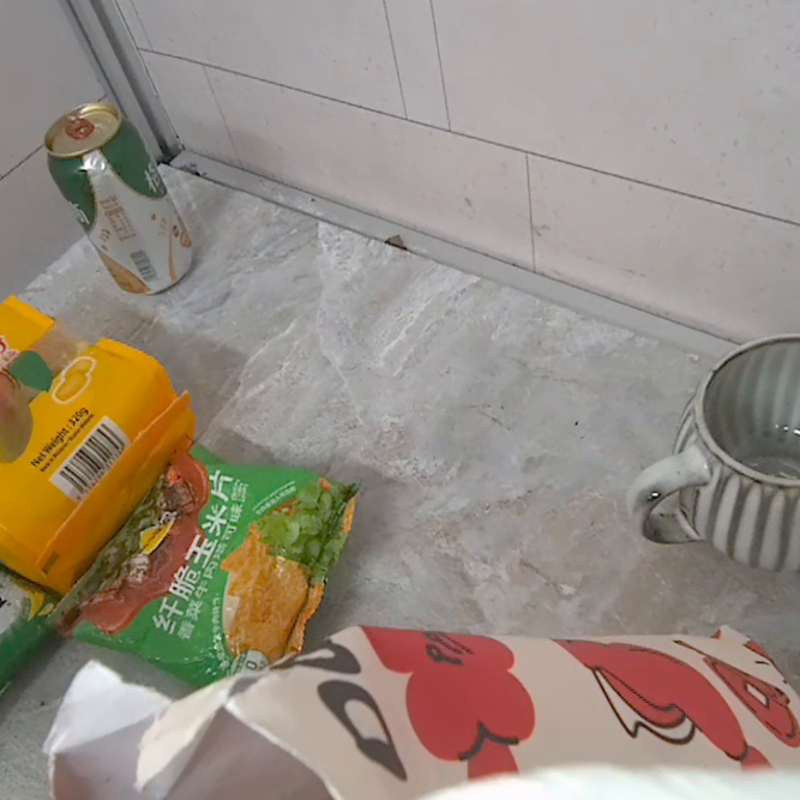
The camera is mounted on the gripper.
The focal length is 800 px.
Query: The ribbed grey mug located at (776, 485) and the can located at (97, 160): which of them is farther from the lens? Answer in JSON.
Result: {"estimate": "can"}
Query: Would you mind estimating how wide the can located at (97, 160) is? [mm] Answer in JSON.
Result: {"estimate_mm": 61}
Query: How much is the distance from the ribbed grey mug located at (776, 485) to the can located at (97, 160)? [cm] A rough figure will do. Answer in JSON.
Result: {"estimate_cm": 46}
